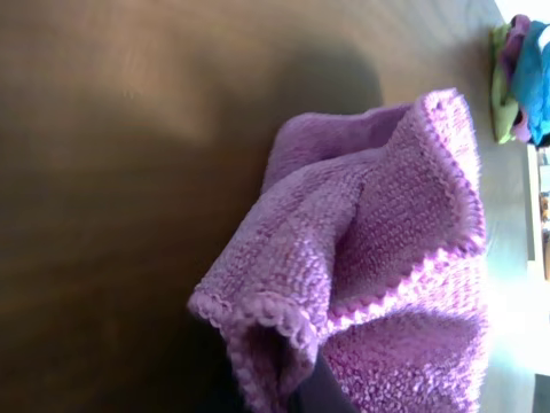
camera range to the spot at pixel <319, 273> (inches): 2.8
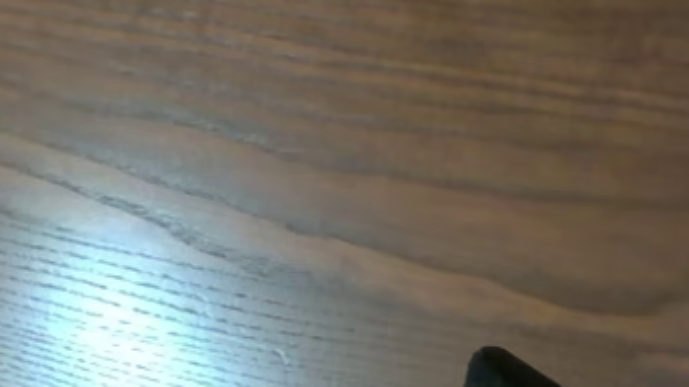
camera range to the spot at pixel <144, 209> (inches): 9.6
